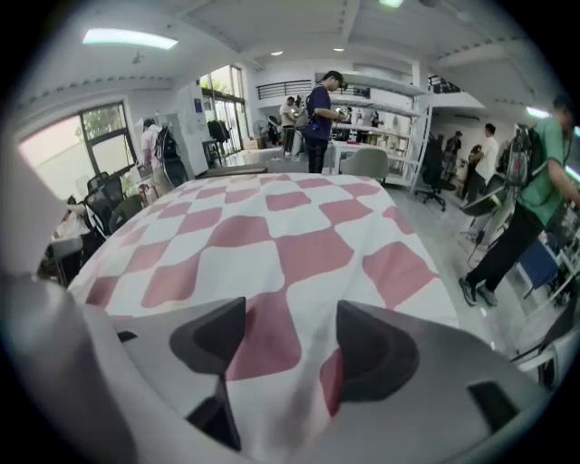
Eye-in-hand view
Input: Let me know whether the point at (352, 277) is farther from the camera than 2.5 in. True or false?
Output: True
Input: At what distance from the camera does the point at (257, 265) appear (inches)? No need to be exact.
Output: ~6 in
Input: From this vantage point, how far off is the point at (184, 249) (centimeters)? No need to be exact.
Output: ~14 cm
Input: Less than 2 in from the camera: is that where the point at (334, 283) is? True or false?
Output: False
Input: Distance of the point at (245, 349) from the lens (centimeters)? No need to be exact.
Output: ~7 cm
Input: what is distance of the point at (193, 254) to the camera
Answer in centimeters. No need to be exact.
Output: ~14 cm
